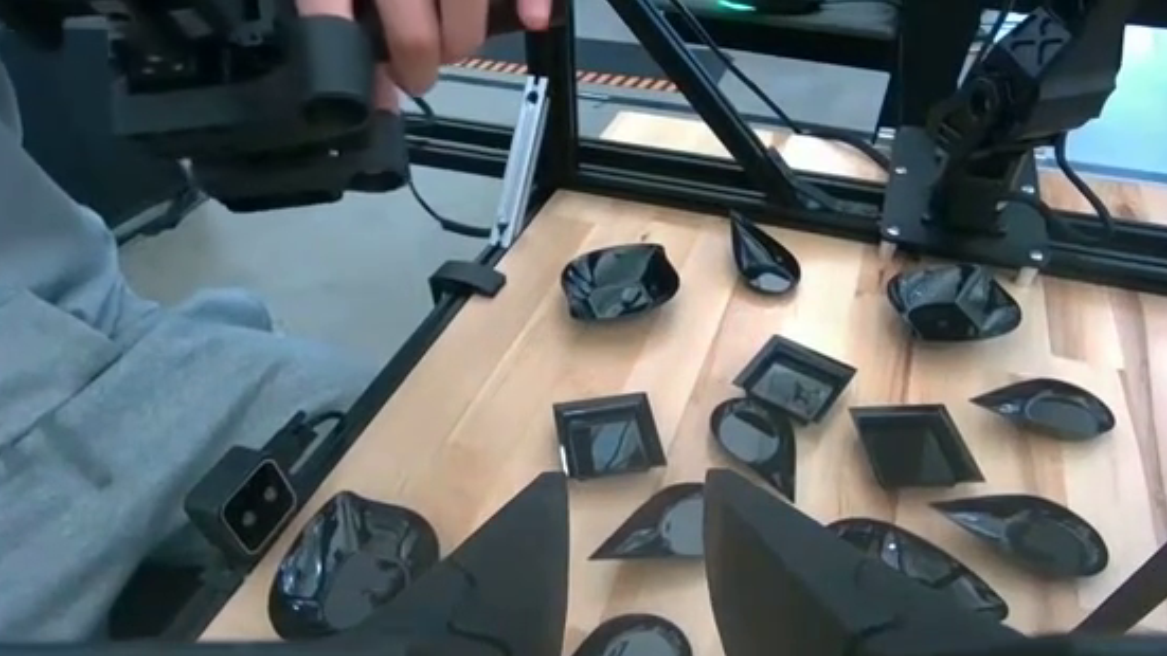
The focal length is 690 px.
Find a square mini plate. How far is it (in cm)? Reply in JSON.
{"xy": [604, 426], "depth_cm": 44.1}
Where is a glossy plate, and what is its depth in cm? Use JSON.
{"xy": [1036, 532], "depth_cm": 37.4}
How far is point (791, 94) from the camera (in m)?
0.86
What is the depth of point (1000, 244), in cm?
54.2
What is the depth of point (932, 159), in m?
0.63
